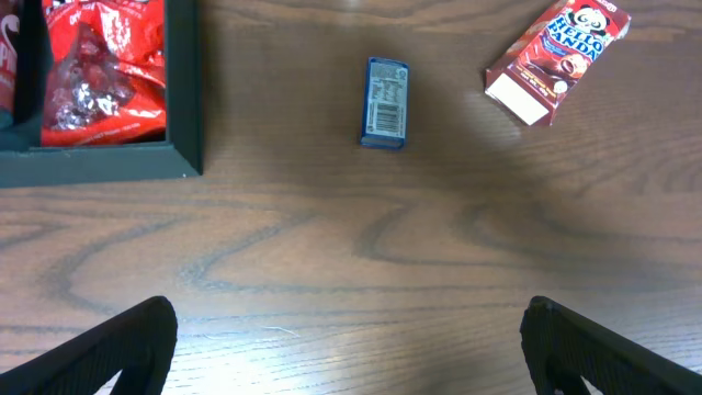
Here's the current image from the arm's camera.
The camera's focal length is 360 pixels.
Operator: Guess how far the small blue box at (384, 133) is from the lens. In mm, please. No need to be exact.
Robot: 305 mm
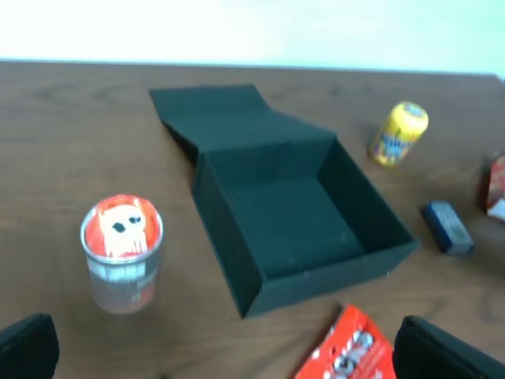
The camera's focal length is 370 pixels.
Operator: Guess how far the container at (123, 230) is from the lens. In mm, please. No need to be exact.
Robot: 322 mm
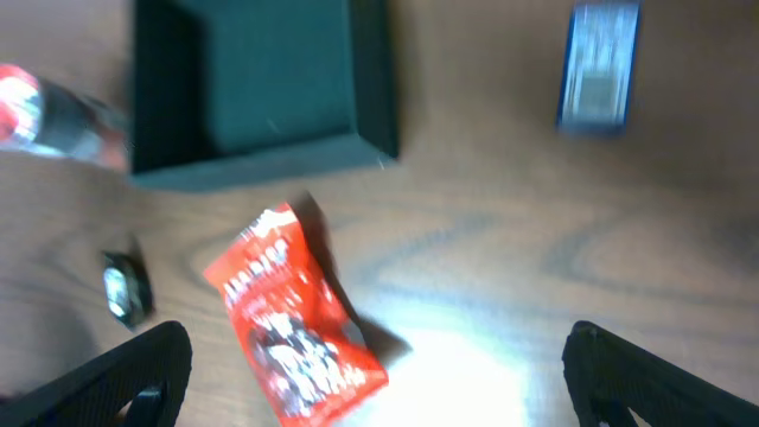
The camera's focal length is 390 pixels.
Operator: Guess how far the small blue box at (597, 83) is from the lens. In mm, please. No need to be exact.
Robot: 238 mm
